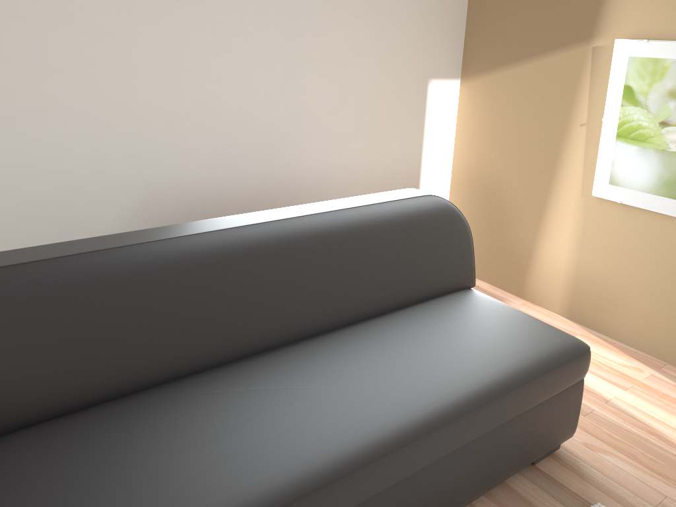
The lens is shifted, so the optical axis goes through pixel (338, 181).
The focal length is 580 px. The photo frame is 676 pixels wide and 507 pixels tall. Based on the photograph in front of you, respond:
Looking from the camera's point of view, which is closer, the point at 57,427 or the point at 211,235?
the point at 57,427

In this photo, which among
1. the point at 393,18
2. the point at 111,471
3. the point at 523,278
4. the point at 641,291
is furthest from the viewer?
the point at 523,278

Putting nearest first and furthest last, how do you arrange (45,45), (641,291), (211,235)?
(211,235), (45,45), (641,291)

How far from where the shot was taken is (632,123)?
2.89m

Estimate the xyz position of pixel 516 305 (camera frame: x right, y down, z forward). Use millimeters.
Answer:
(1066, 742, 3470)

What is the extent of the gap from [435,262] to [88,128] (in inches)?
61.8

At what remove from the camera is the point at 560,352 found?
204 centimetres

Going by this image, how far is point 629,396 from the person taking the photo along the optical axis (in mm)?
2612

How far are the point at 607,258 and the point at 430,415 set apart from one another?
188 cm

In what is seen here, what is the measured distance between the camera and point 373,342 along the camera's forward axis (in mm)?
2016

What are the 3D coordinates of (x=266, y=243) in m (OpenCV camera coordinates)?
(-0.25, 0.22, 2.03)

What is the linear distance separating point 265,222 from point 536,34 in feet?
6.84

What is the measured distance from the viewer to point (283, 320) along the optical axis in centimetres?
197

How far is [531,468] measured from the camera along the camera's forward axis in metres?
2.14

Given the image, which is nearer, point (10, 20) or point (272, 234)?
point (272, 234)

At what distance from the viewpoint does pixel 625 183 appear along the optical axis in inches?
116

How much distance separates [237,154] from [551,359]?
1.72m

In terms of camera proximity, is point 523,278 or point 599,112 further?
point 523,278

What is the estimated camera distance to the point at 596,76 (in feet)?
9.99

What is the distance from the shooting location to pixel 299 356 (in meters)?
1.91

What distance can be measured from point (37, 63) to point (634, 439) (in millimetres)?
2805

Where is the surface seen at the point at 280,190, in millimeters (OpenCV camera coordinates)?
(-310, 47, 3121)

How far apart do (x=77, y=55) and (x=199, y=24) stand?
550 mm
